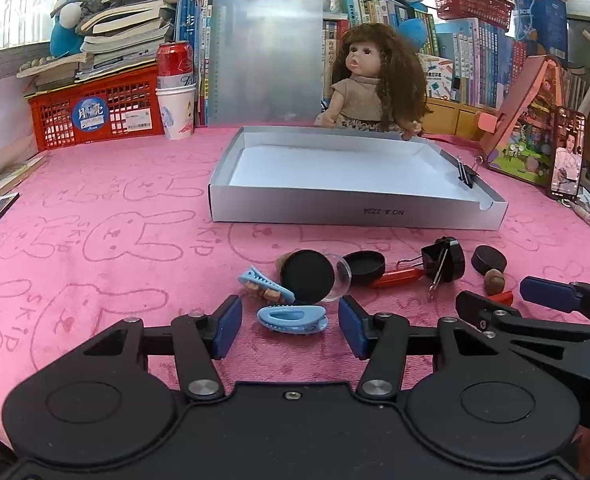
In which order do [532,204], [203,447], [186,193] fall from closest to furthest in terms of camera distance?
[203,447], [186,193], [532,204]

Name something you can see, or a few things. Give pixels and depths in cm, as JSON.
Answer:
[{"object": "blue hair clip", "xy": [292, 318], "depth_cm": 16.4}]

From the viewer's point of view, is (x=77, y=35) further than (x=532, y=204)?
Yes

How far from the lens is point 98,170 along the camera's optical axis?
372 millimetres

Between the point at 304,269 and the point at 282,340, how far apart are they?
0.047 m

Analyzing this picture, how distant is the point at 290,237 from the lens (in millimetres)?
247

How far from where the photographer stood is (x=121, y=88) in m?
0.475

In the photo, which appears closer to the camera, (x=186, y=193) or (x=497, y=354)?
(x=497, y=354)

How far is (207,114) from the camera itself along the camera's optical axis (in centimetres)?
53.6

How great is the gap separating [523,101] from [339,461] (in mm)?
570

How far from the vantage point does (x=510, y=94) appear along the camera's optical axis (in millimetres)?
417

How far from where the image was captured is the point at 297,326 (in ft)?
0.521

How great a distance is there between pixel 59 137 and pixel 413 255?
2.477ft

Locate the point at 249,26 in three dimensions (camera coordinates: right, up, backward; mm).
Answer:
(-91, 422, -470)

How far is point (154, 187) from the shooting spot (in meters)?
0.318

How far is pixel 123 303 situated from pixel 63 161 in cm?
44.9

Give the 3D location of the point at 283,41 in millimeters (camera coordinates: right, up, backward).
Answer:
(-21, 392, -490)

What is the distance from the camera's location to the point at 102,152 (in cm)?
45.2
